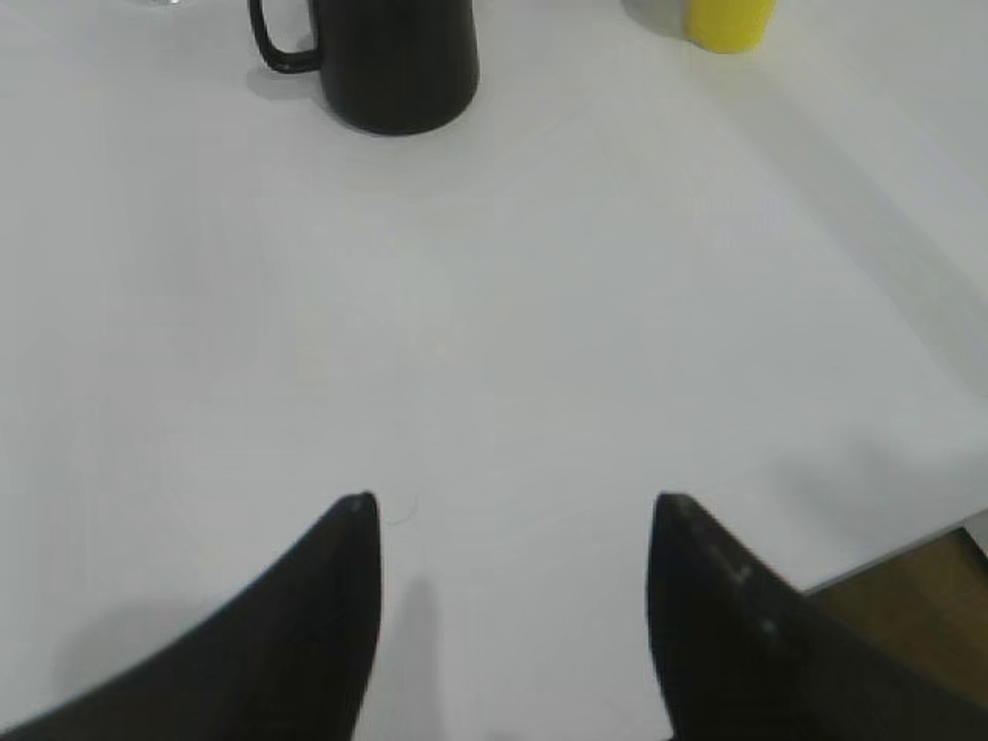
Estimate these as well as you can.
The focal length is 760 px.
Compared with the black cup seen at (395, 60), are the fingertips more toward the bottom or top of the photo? Bottom.
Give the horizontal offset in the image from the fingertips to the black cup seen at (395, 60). Left by 5.4 cm.
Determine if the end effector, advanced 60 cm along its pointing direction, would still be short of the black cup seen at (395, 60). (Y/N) N.
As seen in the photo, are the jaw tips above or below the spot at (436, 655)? Above.
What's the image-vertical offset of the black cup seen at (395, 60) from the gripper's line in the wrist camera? Up by 6.8 cm.
